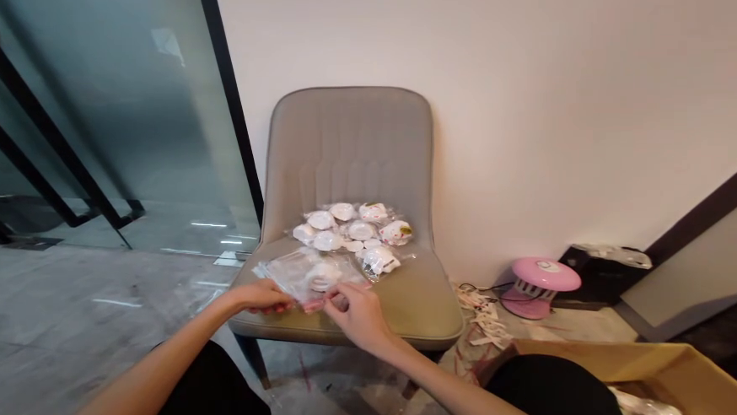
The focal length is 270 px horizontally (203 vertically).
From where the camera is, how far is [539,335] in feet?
3.342

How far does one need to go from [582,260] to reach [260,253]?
1035 mm

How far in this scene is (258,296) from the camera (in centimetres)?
36.5

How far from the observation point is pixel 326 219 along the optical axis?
0.650 meters

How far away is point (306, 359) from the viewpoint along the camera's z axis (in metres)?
0.799

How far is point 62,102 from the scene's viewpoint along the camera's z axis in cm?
71.9

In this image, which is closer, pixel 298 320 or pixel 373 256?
pixel 298 320

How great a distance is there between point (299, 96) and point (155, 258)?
127.7 cm

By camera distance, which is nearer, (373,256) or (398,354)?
(398,354)

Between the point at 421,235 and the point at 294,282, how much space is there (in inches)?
13.77

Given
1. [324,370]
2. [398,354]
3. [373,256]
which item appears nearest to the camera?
[398,354]

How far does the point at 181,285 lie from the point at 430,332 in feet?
3.585

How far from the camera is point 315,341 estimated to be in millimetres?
477

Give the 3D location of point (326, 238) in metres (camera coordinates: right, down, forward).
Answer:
(-0.101, 0.101, 0.626)

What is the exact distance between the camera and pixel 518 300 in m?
1.058

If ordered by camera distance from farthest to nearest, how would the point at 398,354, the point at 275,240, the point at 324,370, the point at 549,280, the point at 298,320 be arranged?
1. the point at 549,280
2. the point at 324,370
3. the point at 275,240
4. the point at 298,320
5. the point at 398,354

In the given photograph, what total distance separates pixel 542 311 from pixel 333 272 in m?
0.918

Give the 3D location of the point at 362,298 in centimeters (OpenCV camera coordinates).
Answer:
(-1.0, 17.8, 39.2)

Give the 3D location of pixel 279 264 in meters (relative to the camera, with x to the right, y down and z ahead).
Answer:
(-0.211, 0.179, 0.602)

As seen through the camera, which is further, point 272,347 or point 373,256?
point 272,347

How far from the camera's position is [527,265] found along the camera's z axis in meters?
0.986

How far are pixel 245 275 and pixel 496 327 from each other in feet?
2.942

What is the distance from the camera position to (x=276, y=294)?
1.325ft
